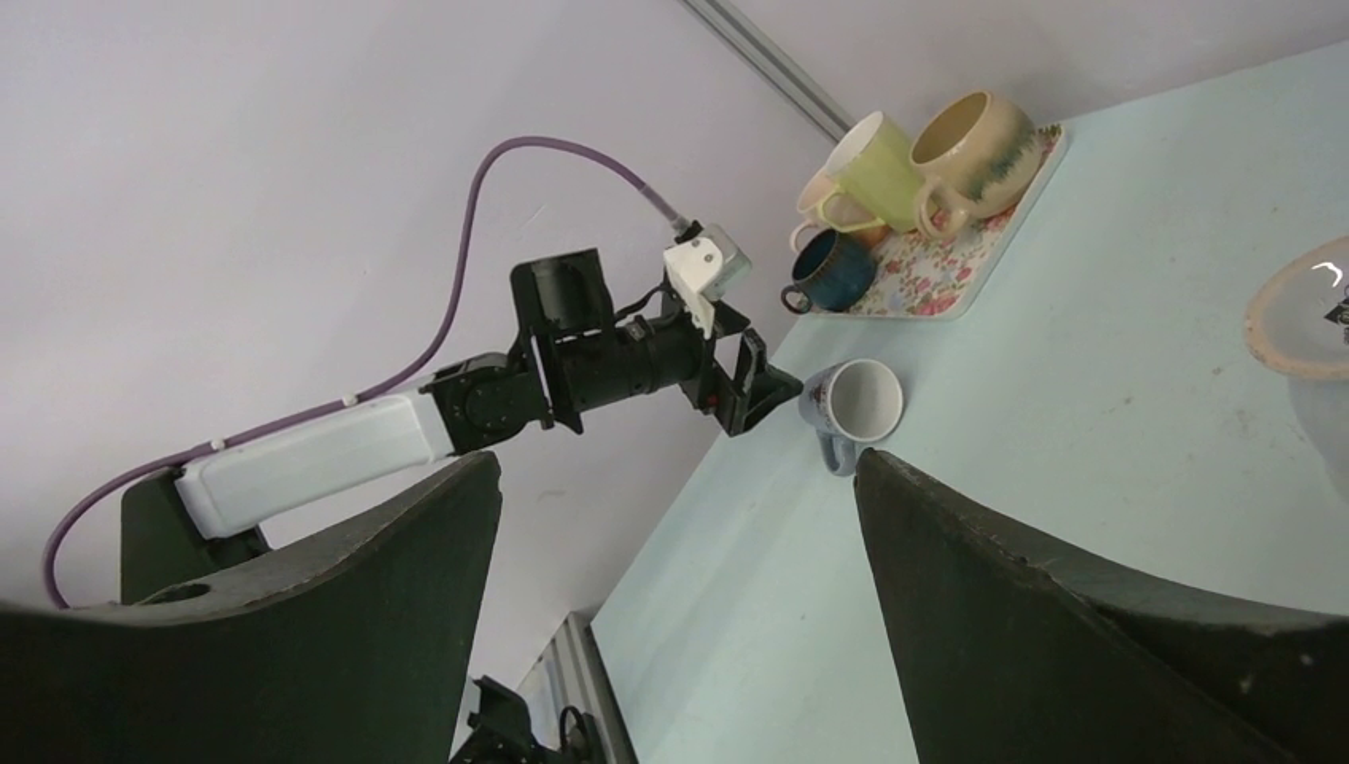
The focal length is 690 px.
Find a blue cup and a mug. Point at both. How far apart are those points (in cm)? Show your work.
Blue cup: at (835, 269), depth ≈ 73.1 cm
Mug: at (850, 405), depth ≈ 60.3 cm
Difference across the image ≈ 14.2 cm
Depth difference = 73.1 - 60.3 = 12.8 cm
Distance = √(difference across the image² + depth difference²) = √(14.2² + 12.8²) = 19.1 cm
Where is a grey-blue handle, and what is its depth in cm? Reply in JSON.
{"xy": [835, 446], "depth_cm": 61.1}
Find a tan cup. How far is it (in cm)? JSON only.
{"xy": [831, 210], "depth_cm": 73.3}
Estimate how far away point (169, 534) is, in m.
0.449
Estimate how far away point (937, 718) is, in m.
0.105
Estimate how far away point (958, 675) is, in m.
0.096
